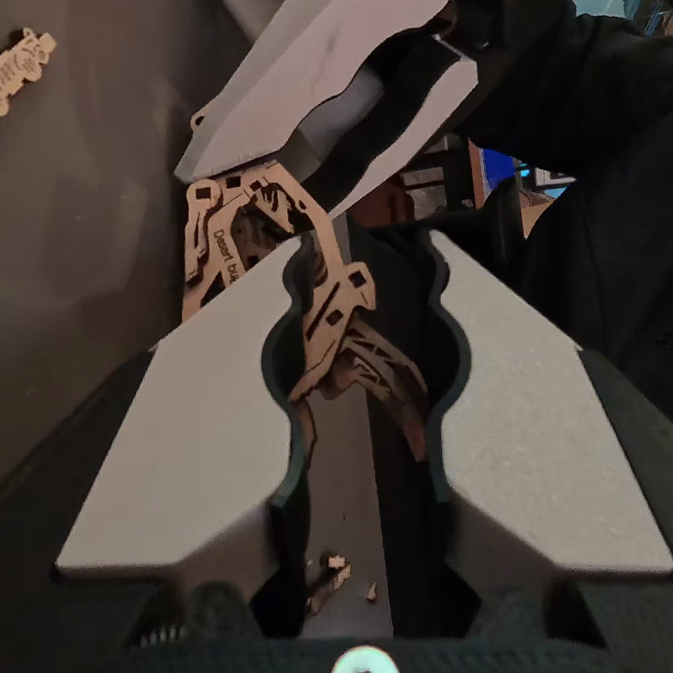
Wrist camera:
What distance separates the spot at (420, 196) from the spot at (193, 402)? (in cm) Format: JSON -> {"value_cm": 189.2}
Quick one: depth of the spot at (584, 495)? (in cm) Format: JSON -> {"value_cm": 7.0}
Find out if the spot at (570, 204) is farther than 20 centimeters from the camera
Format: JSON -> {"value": true}
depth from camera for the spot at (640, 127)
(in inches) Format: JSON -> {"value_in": 14.5}
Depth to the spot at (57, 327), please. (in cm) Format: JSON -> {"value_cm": 11.7}
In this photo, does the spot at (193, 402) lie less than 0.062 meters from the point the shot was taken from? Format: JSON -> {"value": false}
